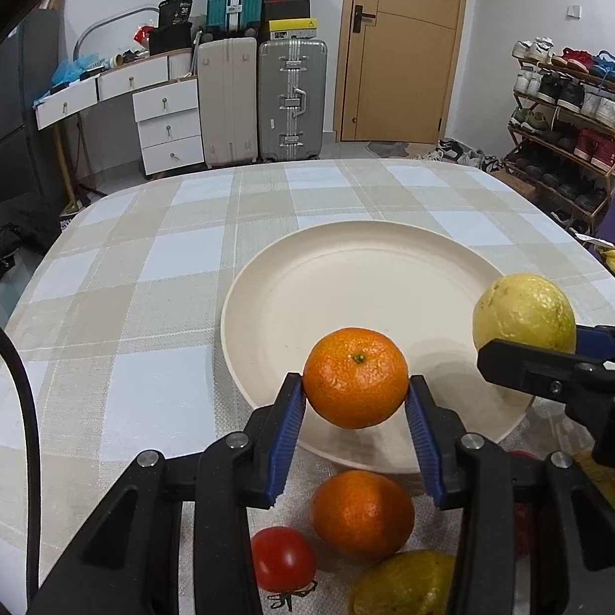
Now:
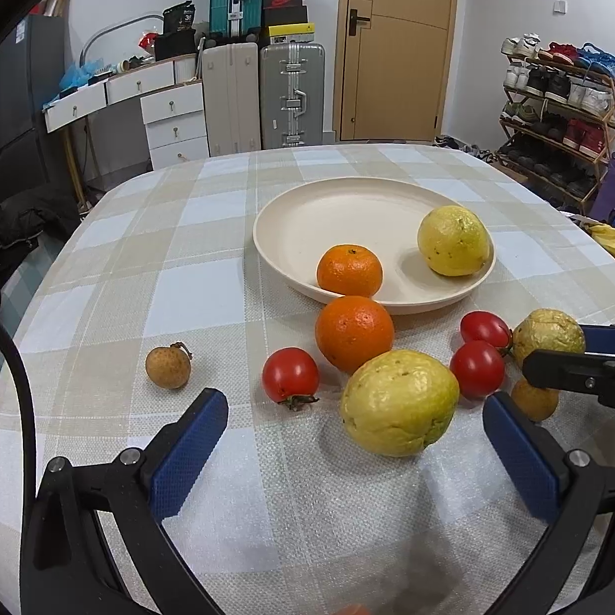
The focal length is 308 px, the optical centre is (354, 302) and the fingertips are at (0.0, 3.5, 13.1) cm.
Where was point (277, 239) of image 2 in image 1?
[256, 319]
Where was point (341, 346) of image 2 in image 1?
[343, 544]
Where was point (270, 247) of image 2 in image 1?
[245, 336]
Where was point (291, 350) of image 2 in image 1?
[279, 533]
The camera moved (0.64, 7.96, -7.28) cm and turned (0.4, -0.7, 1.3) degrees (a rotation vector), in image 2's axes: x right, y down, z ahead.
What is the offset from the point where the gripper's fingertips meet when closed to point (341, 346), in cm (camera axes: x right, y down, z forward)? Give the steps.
Match in image 1: (343, 544)
Lens distortion: too large to triangulate
Depth by eye ~ 17.3 cm
Right of the camera = (x - centre x) * depth / focal length = (341 - 354) * 17.3 / 308 = -0.7 cm
Down from the camera = (y - centre y) * depth / focal length = (346 - 302) * 17.3 / 308 = 2.5 cm
From the fingertips = (right, down, depth) - fingertips = (-0.7, 2.5, 17.3) - (0.0, 3.5, 13.1) = (-0.7, -1.0, 4.2) cm
Would the fingertips close on that exact spot? no
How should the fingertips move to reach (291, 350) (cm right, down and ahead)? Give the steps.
Match in image 1: (279, 533)
Lens distortion: too large to triangulate
Depth by eye ~ 17.5 cm
Right of the camera = (x - centre x) * depth / focal length = (291 - 354) * 17.5 / 308 = -3.6 cm
Down from the camera = (y - centre y) * depth / focal length = (350 - 302) * 17.5 / 308 = 2.7 cm
From the fingertips = (right, down, depth) - fingertips = (-3.6, 2.7, 17.5) - (0.0, 3.5, 13.1) = (-3.6, -0.8, 4.4) cm
Would the fingertips close on that exact spot? no
